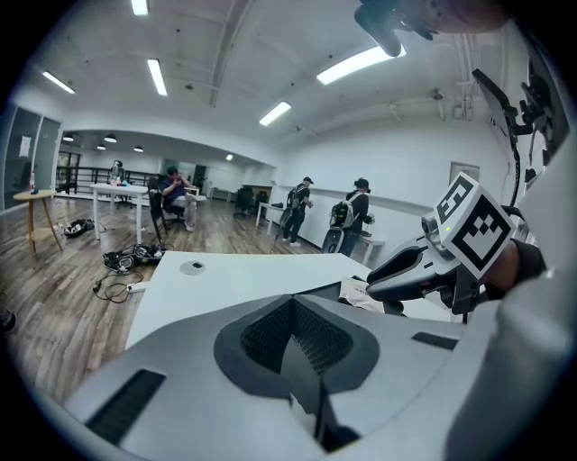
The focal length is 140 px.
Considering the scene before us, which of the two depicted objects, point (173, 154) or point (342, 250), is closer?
point (342, 250)

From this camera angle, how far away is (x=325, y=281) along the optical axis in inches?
16.24

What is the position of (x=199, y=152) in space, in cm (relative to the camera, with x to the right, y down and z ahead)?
(-307.6, -261.0, 378.5)

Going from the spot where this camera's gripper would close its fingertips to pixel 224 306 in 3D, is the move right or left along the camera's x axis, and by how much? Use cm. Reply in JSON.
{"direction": "left", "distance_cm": 13.4}

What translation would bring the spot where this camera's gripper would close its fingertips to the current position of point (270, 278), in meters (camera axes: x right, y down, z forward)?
(-0.063, 0.083, 0.249)

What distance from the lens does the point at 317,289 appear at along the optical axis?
236 millimetres

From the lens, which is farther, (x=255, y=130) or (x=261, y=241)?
(x=255, y=130)

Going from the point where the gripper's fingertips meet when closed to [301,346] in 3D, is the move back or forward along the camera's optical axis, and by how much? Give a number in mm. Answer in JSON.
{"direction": "back", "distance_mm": 25}

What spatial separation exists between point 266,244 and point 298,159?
2.782 meters

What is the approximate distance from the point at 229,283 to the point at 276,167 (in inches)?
189.29

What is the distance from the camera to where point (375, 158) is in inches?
84.48

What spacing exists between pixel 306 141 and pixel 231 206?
3621 millimetres

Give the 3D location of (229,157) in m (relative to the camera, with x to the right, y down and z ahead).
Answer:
(-2.255, -2.684, 4.489)

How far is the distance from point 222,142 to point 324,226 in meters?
3.682

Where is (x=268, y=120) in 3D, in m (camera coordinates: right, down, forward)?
(-0.519, -2.592, 2.711)

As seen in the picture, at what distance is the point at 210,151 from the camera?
399.2 cm

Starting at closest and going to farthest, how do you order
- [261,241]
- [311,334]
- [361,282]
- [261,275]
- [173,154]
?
[311,334] → [361,282] → [261,275] → [261,241] → [173,154]

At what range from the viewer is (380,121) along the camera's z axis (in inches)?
78.37

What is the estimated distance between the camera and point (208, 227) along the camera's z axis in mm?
2735

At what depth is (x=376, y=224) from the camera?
2178mm

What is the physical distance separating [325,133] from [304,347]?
409.6cm

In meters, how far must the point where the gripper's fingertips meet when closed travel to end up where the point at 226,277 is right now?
0.267

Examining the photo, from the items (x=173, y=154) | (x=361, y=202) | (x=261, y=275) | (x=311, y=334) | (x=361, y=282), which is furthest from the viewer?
(x=173, y=154)

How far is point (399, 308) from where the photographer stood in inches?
8.15

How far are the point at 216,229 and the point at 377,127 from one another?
3961 mm

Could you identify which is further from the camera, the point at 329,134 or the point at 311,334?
the point at 329,134

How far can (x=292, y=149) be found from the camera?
13.603 ft
